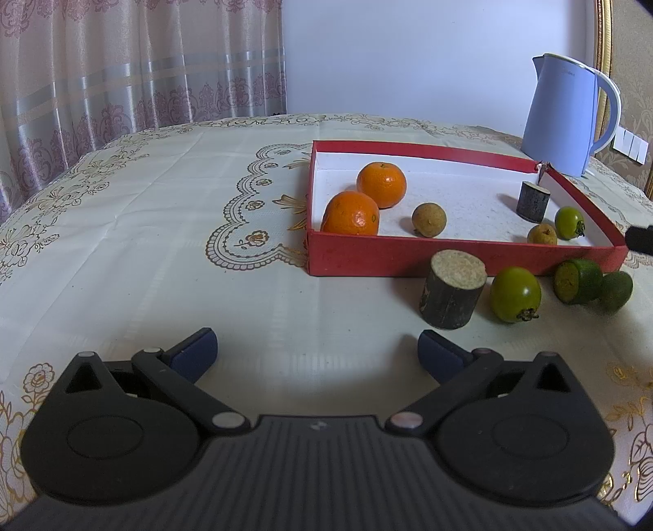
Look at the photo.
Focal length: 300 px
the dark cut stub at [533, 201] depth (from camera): 25 centimetres.
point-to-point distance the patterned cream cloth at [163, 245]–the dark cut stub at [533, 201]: 35 centimetres.
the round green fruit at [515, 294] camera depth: 15 centimetres.
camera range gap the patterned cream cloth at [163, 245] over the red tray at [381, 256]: 4 centimetres.
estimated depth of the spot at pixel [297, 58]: 107 centimetres.
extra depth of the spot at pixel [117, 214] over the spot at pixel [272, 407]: 14 centimetres.
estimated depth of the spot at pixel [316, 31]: 97 centimetres.
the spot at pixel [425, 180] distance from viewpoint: 31 centimetres.
